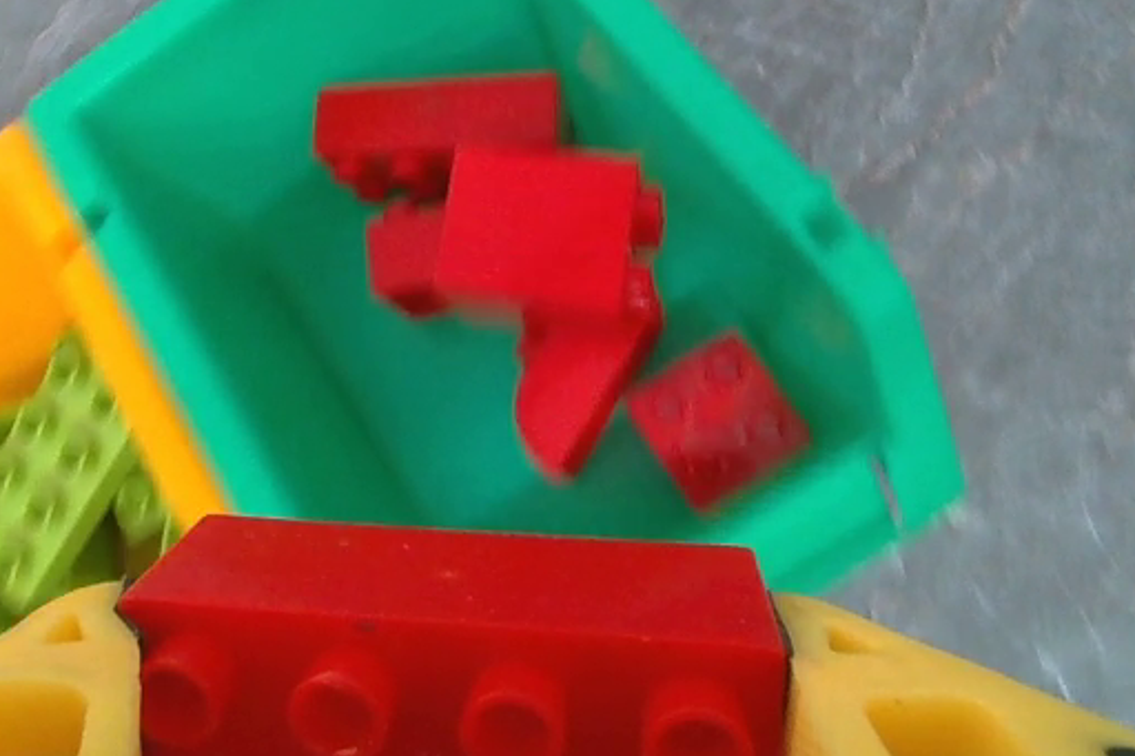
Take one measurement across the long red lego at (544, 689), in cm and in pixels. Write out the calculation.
Real size: about 5.4 cm
Edges: (142, 689), (788, 689)
Size in pixels = 788 - 142 = 646 px
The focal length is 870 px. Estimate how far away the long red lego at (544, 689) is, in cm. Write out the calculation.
Distance from the camera = focal length * real size / size in pixels = 870 * 5.4 / 646 = 7.3 cm
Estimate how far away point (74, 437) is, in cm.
22.0
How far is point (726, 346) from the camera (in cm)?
20.3
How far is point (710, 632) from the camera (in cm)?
7.0
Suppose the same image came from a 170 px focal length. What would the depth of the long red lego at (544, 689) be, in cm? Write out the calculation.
Distance from the camera = focal length * real size / size in pixels = 170 * 5.4 / 646 = 1.4 cm
